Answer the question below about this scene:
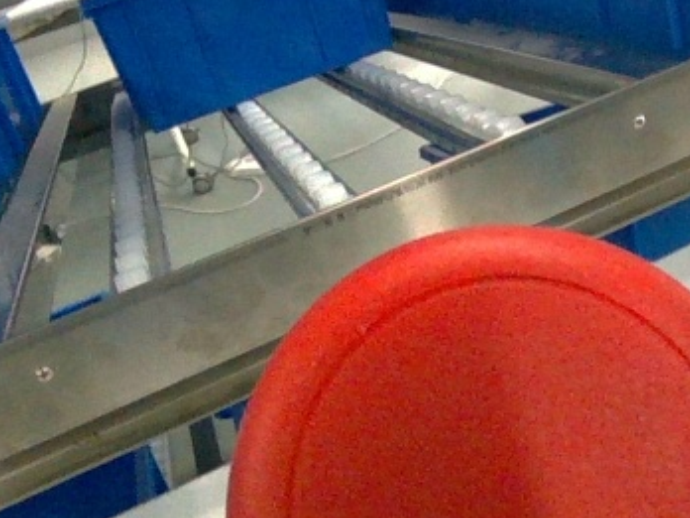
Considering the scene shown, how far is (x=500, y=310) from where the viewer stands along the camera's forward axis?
0.228ft

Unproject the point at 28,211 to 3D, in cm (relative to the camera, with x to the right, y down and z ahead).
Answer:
(-27.6, -4.3, 72.8)

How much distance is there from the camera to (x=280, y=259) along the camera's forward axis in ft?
1.61

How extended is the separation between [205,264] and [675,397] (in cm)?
41.4

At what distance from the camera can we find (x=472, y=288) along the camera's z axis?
0.07 m

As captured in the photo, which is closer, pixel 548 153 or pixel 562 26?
pixel 548 153

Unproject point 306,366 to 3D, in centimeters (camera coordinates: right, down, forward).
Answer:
(-0.3, 0.9, 7.0)

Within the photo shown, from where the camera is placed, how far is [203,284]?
1.586 ft

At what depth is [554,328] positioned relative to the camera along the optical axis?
0.226 feet

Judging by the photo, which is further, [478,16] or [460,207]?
[478,16]

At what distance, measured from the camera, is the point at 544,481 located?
0.225 ft

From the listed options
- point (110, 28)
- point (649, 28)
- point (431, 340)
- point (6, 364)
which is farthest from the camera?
point (110, 28)

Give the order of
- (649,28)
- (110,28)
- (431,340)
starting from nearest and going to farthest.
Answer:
(431,340) → (649,28) → (110,28)

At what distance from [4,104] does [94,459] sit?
1.952 ft

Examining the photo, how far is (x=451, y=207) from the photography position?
514 mm

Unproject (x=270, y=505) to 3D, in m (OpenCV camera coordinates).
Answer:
(-0.005, 0.018, 0.062)

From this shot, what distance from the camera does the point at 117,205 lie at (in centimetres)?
74.9

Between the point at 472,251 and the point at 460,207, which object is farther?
the point at 460,207

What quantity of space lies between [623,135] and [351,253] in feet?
0.67

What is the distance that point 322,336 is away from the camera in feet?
0.23

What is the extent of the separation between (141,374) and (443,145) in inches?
12.99

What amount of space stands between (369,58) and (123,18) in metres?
0.29
